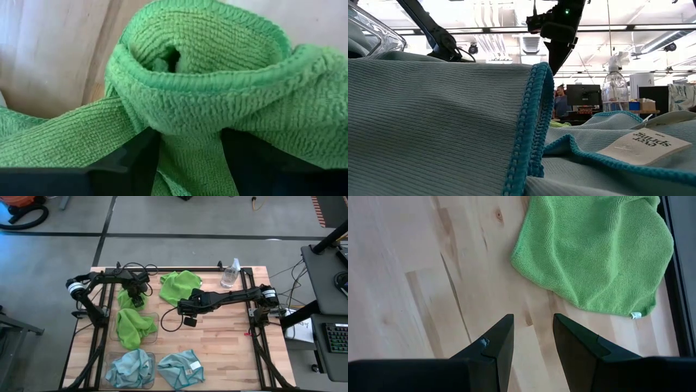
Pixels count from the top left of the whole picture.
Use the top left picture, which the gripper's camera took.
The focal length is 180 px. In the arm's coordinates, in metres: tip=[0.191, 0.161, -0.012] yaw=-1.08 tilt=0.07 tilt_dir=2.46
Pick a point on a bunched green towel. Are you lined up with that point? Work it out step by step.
Bunched green towel: at (206, 103)
Where the gripper would land: (191, 130)
Offset right in the picture: about 0.005 m
Offset up in the picture: about 0.030 m
Picture right, in the arm's axes = (cos(yaw), sin(yaw)) = (cos(-1.08), sin(-1.08)) = (0.471, -0.882)
Picture up, in the arm's axes = (-sin(yaw), cos(yaw)) = (0.882, 0.471)
Move = offset right * picture right + offset up * picture up = 0.005 * (0.471, -0.882) + 0.030 * (0.882, 0.471) = (0.029, 0.010) m
New position = tip + move = (0.191, 0.161) + (0.029, 0.010) = (0.220, 0.171) m
Length of the move = sqrt(0.029^2 + 0.010^2) = 0.031 m
Lined up (within 0.02 m)? 0.031 >= 0.02, so no
